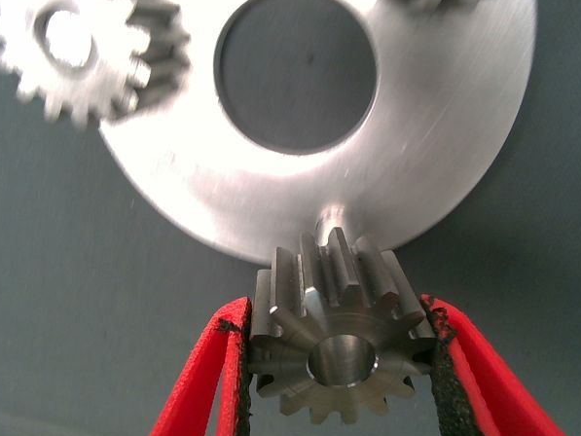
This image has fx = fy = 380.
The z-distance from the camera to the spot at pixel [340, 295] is 7.7 cm.
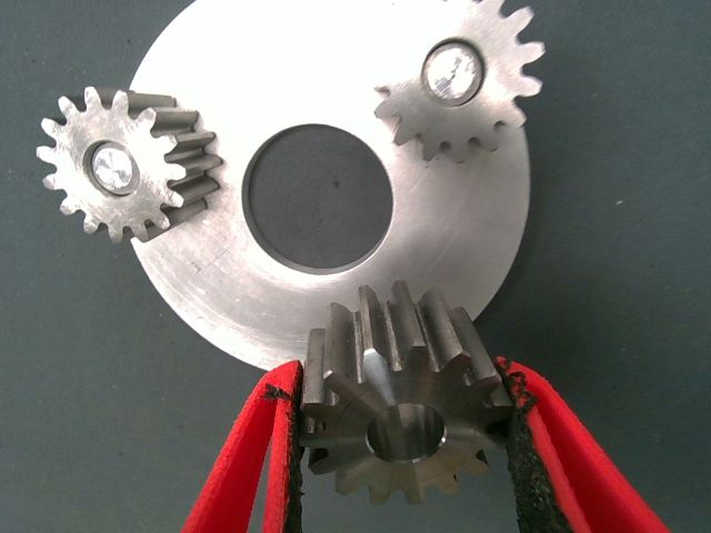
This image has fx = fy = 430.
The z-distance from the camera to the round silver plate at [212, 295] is 16.1 cm.
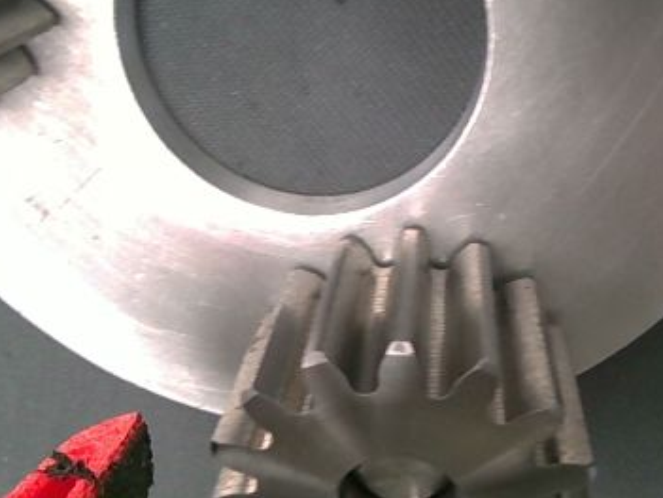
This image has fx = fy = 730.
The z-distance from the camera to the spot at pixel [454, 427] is 8.7 cm.
